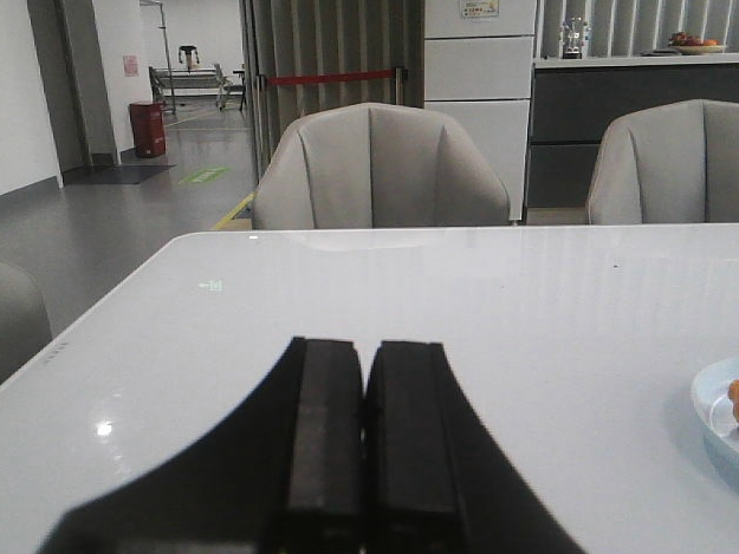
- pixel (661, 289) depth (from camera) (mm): 662
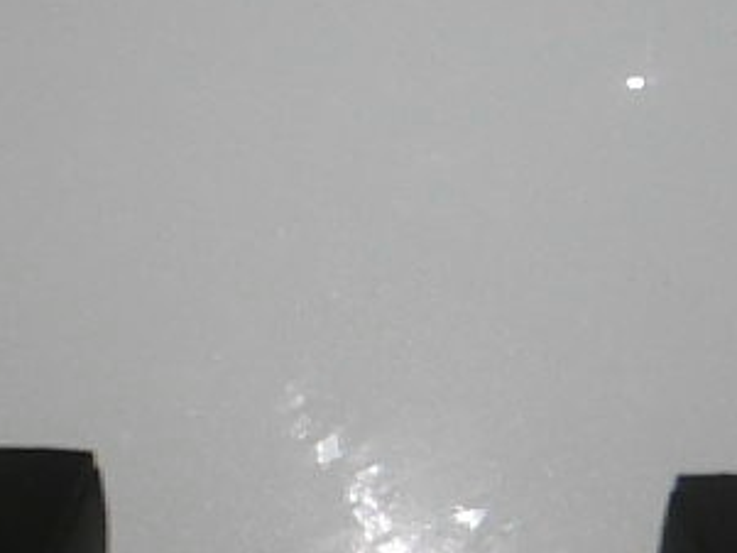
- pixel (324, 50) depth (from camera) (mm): 591
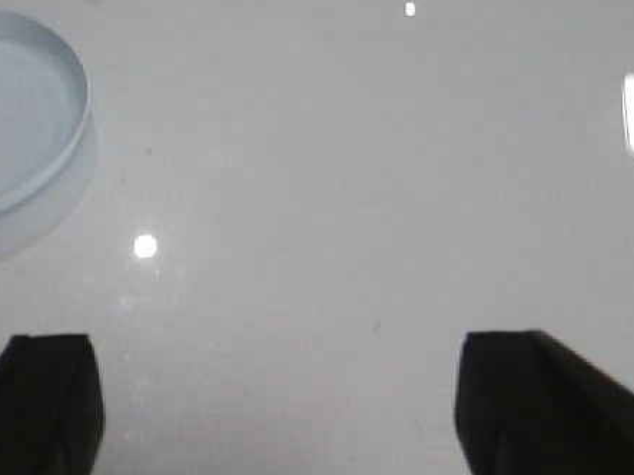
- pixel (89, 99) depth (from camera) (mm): 446
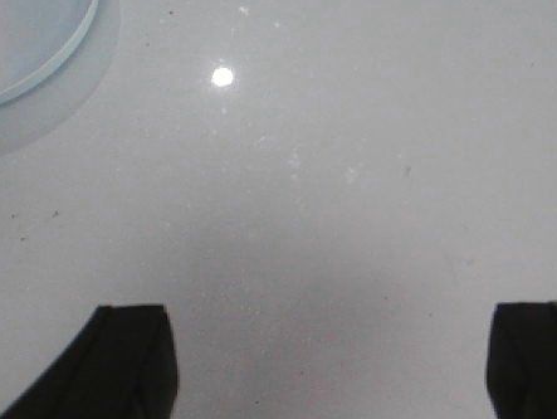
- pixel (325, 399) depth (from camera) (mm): 311
